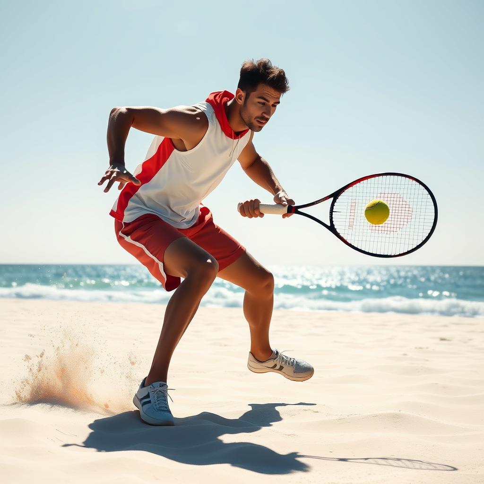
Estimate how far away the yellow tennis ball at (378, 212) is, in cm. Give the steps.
Edge pixels: (364, 212), (389, 212)
Real size ≈ 16.7 cm
Size in pixels = 389 − 364 = 25 px
Focal length ≈ 480 px
Depth = focal length × real size / size in pixels = 480 × 16.7 / 25 = 320.6 cm
